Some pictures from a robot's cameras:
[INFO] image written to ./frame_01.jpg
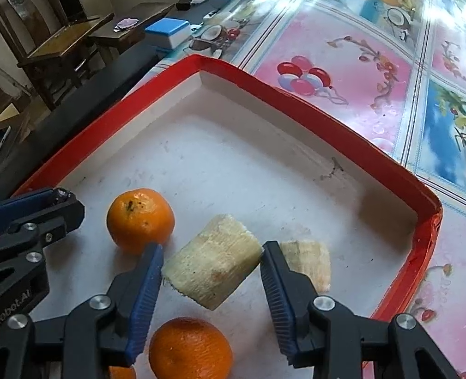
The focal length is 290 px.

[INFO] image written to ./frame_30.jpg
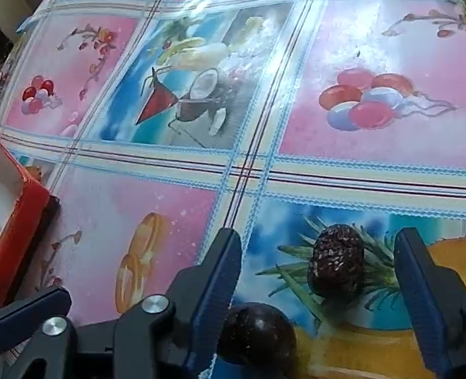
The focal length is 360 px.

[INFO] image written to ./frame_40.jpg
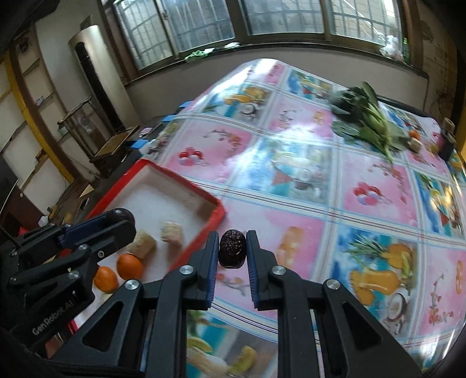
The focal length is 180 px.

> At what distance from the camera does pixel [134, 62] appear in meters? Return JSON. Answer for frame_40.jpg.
{"estimate_m": 1.394}
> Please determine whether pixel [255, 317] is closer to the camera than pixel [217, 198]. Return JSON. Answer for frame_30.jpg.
{"estimate": true}
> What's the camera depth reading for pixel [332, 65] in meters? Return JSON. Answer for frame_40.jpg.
{"estimate_m": 0.783}
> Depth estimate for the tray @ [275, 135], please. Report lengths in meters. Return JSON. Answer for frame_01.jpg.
{"estimate_m": 0.188}
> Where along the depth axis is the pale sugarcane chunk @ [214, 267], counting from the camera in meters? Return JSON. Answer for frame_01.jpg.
{"estimate_m": 0.104}
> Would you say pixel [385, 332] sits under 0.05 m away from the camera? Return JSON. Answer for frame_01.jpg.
{"estimate": false}
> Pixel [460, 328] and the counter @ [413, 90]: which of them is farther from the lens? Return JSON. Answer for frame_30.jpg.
{"estimate": "counter @ [413, 90]"}
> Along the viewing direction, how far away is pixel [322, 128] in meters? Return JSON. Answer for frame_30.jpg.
{"estimate_m": 0.162}
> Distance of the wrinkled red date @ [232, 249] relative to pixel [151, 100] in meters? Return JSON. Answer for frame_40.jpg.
{"estimate_m": 1.918}
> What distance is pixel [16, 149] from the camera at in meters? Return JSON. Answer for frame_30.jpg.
{"estimate_m": 0.288}
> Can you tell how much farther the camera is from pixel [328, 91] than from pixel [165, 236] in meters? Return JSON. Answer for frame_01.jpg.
{"estimate_m": 0.072}
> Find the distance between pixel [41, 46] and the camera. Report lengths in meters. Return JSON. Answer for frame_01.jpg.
{"estimate_m": 1.100}
